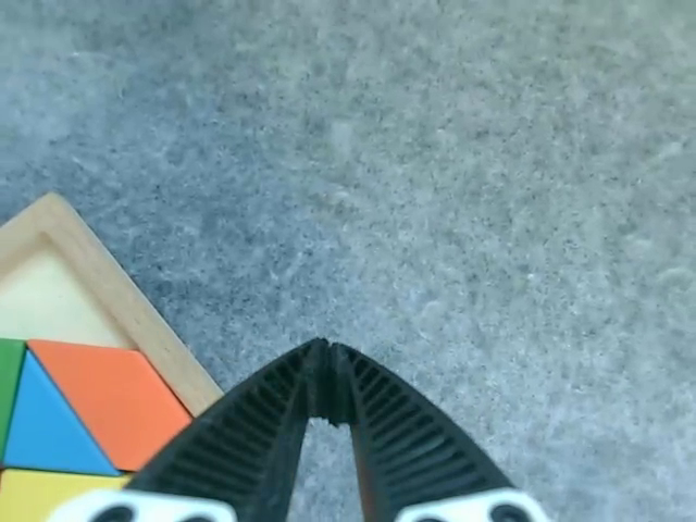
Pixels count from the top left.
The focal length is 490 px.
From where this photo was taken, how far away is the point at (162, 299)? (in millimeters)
Roughly 165 mm
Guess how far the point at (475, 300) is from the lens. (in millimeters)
Roughly 173 mm
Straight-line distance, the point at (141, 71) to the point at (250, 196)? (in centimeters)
Roughly 6.1 cm
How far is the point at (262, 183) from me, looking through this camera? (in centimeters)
Roughly 17.5 cm
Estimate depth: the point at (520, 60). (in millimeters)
Roughly 192 mm
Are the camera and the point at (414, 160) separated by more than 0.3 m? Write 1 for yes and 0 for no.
0
